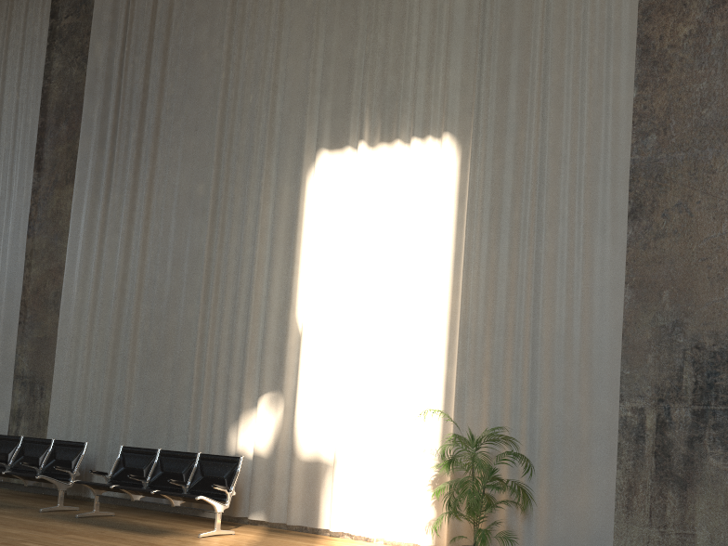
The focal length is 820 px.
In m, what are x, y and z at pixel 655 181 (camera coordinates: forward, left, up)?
(7.99, -2.77, 0.86)

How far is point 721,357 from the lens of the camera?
732 cm

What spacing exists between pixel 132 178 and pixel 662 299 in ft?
23.2

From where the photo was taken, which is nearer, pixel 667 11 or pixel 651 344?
pixel 651 344

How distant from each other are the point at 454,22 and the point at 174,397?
5.49m

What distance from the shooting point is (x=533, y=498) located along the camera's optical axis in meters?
7.71

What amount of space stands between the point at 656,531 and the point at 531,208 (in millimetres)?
3346

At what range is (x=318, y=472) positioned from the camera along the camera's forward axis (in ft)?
29.2

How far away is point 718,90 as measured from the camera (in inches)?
311

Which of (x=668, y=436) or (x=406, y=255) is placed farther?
(x=406, y=255)

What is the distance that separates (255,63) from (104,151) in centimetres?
273

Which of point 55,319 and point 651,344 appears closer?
point 651,344

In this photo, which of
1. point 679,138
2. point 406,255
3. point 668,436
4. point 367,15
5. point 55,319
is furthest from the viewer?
point 55,319

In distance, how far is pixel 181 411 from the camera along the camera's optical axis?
33.1ft

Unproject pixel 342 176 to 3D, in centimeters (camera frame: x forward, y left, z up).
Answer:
(959, 25, 108)

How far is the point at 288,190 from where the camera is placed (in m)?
9.95

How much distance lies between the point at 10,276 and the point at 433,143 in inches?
272

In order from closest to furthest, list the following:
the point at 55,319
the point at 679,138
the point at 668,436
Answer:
the point at 668,436 → the point at 679,138 → the point at 55,319

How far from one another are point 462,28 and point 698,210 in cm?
325

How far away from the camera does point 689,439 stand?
287 inches

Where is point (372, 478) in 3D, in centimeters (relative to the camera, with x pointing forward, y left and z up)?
(853, -10, -219)

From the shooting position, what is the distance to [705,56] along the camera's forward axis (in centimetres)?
803

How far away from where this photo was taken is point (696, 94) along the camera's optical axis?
7987mm
